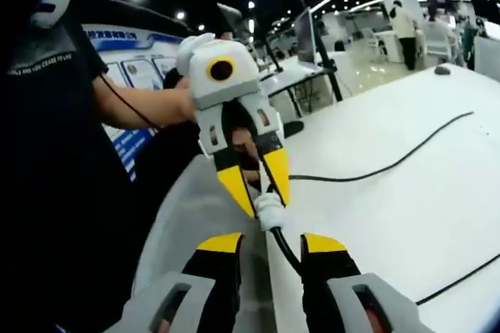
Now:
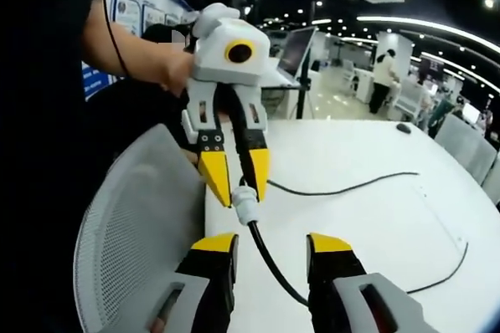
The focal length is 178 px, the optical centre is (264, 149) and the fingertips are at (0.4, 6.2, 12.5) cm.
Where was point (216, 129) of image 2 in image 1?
[228, 146]
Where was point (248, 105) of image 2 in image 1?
[256, 111]
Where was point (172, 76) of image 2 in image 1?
[185, 113]
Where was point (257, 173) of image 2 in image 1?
[275, 176]
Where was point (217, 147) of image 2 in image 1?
[231, 163]
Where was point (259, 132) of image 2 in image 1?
[271, 134]
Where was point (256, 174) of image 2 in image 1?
[275, 177]
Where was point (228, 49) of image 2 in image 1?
[209, 72]
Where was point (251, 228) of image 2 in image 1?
[275, 234]
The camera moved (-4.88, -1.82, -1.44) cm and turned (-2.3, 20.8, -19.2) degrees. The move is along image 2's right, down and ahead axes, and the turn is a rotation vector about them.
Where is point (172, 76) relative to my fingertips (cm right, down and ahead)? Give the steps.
Match in image 1: (185, 113)
Lens distortion: too large to triangulate
Depth by eye ≈ 19.7 cm
Right of the camera ≈ -12.1 cm
Down from the camera ≈ -9.6 cm
Offset = (right, down, depth) - fingertips = (-12.1, -9.6, 19.7) - (0.4, 6.2, 12.5) = (-12.5, -15.8, 7.2) cm
Would the fingertips close on that exact spot? no
